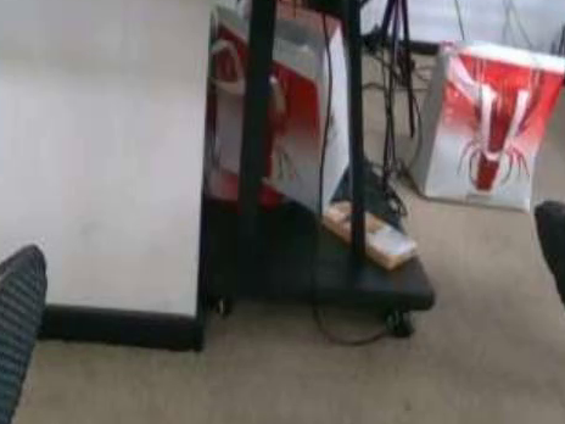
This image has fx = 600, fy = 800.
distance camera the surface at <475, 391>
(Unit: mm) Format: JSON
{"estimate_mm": 991}

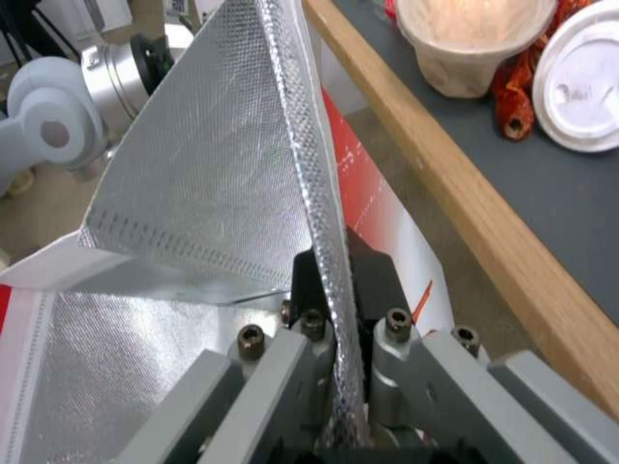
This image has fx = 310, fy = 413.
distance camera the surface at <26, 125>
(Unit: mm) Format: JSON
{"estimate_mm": 316}

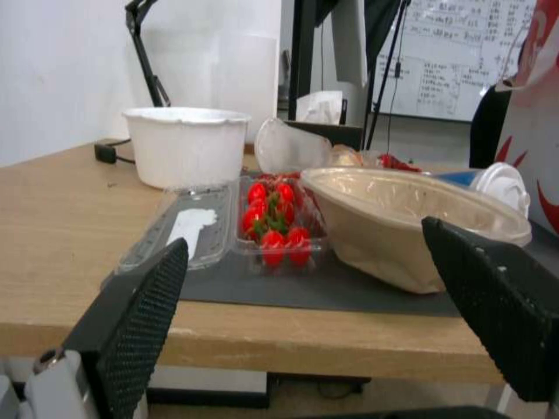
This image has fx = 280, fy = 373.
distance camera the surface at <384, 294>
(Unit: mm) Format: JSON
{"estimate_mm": 257}

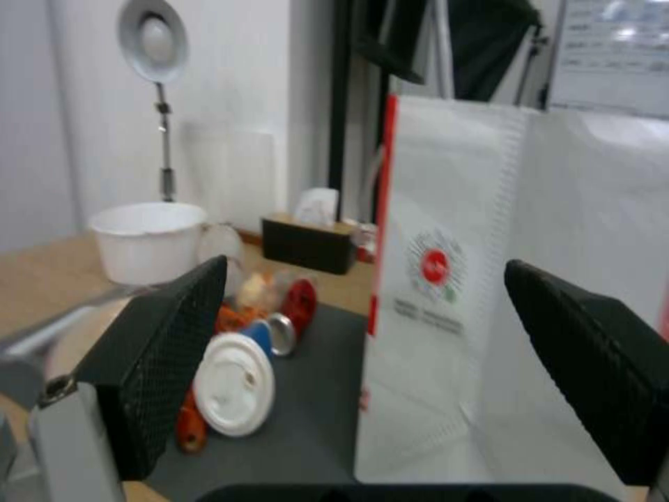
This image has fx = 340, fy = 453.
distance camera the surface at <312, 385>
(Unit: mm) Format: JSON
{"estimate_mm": 451}

